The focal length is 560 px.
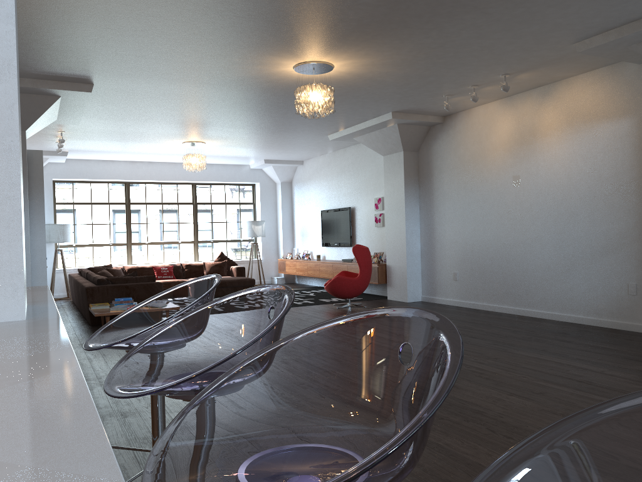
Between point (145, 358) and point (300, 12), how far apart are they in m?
3.74

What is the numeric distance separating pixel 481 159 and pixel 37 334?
729 centimetres

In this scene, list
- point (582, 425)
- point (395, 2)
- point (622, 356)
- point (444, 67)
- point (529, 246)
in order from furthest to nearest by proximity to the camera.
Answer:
point (529, 246) → point (444, 67) → point (622, 356) → point (395, 2) → point (582, 425)

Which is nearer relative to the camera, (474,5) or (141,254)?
(474,5)

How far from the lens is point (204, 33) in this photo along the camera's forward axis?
4.96m

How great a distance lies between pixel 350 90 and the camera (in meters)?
7.07

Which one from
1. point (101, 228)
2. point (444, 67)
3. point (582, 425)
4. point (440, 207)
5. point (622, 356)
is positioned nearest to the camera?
point (582, 425)

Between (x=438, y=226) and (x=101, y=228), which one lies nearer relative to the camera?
(x=438, y=226)

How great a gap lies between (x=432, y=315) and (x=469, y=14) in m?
4.42

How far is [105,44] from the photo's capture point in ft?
17.0

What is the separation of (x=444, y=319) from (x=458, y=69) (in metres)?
5.93

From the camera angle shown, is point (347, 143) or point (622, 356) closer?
point (622, 356)

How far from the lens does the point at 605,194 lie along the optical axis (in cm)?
639

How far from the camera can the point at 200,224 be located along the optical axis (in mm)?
13663

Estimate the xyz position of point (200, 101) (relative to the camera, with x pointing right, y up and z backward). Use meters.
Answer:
(-1.60, 1.85, -7.41)

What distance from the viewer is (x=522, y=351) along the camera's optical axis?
17.3 ft

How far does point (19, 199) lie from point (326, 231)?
1025cm

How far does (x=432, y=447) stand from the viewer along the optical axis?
298 centimetres

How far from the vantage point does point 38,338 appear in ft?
5.63

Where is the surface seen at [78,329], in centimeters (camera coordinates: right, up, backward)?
(-326, -119, -746)

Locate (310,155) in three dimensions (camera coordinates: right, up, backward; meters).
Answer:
(-0.23, 1.93, -12.55)

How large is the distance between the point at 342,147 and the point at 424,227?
3.04 m

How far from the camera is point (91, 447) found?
0.78m
